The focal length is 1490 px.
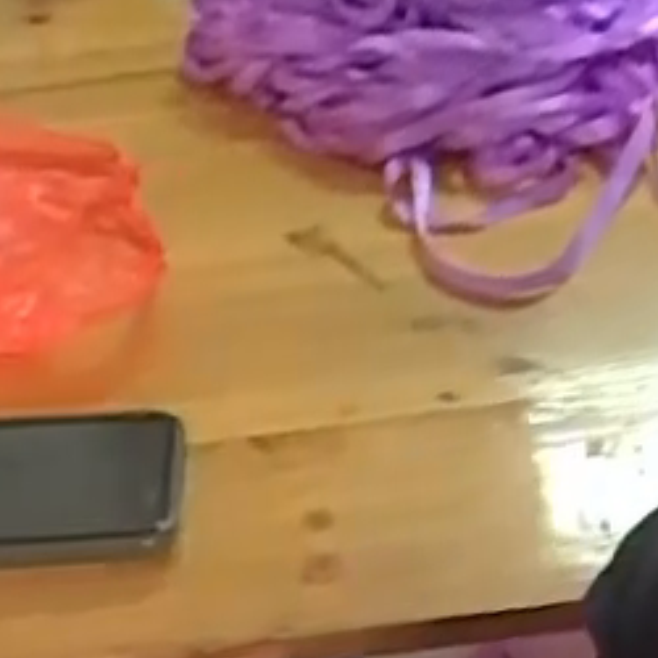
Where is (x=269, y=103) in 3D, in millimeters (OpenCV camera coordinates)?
(-30, -113, 774)

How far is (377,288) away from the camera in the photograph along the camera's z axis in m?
0.669

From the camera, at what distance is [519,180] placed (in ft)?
2.357

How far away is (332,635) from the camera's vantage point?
51.8cm

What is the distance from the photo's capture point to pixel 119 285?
0.630m

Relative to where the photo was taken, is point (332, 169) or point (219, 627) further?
point (332, 169)

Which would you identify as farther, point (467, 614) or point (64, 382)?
point (64, 382)

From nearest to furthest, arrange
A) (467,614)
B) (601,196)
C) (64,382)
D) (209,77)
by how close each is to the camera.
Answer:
1. (467,614)
2. (64,382)
3. (601,196)
4. (209,77)

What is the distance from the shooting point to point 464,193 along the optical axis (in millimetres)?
719

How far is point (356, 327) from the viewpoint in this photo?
25.60 inches

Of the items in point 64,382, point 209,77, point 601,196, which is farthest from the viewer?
point 209,77

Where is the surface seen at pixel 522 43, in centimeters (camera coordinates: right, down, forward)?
(9.5, -13.9, 75.0)

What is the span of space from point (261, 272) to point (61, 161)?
0.143m

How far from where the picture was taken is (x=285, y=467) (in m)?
0.589

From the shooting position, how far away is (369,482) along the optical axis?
579 mm

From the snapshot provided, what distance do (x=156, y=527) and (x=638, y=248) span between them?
26.9 centimetres

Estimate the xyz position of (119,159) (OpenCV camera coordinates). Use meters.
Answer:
(-0.104, -0.083, 0.756)

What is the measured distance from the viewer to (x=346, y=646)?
0.524 m

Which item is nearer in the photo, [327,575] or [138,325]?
[327,575]

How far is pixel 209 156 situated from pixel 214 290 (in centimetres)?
11.8

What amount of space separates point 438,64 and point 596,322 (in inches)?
6.60

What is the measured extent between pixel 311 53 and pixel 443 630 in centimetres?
34.7

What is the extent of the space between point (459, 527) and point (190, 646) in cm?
11.2
